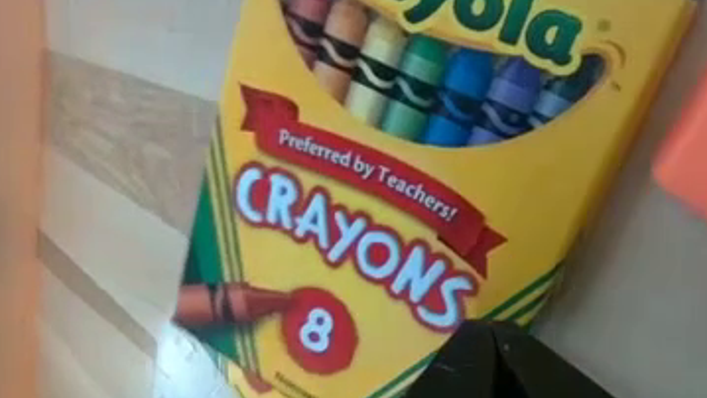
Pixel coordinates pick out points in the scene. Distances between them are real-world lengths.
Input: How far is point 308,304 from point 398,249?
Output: About 0.029 m, straight-line.
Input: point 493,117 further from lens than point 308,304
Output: No.
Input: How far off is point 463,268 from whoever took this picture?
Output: Its depth is about 0.118 m.
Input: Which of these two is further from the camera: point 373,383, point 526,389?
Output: Point 373,383 is more distant.
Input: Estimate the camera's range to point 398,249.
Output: I'd estimate 0.127 m.
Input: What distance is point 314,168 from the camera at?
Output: Somewhere near 0.143 m.
